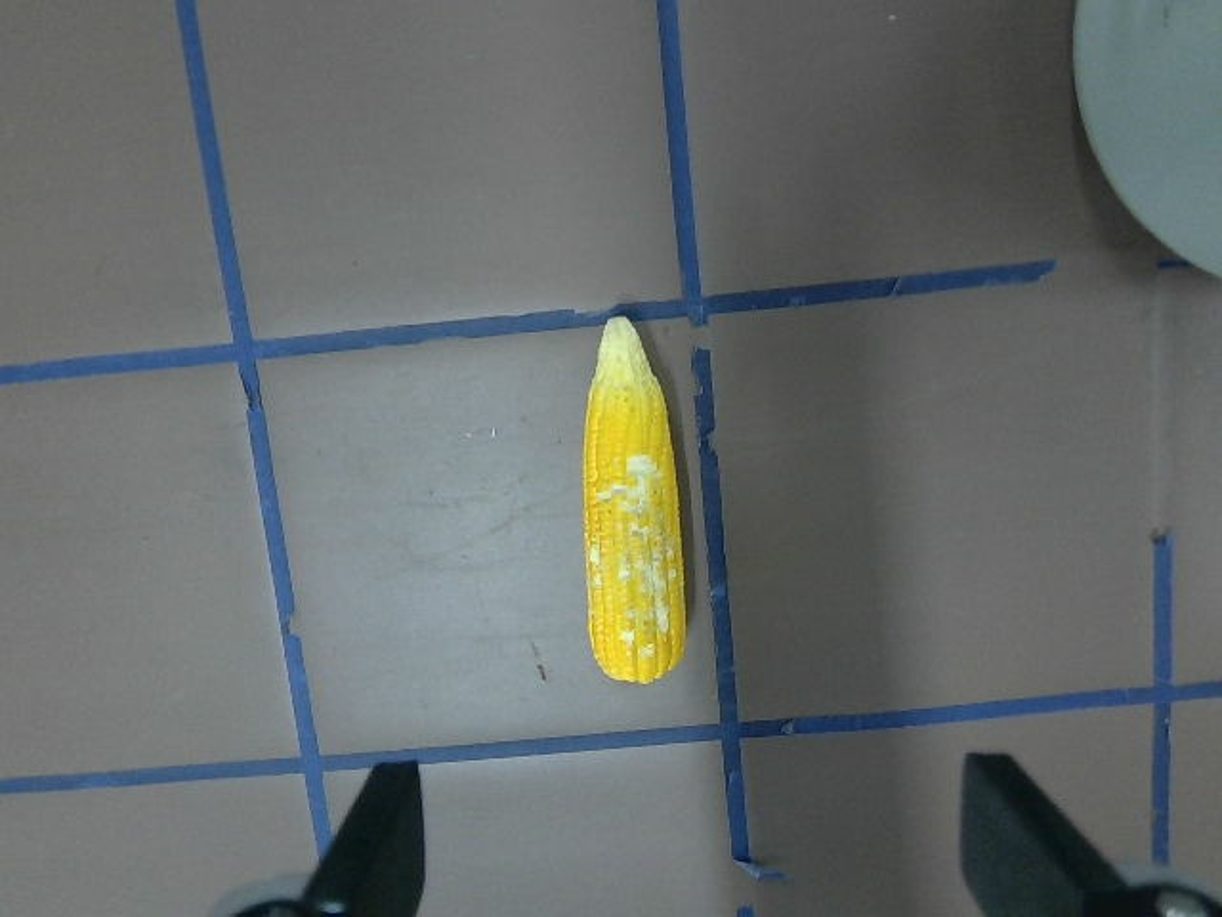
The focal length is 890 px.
approx. length of the corn:
18 centimeters
the corn width across:
4 centimeters
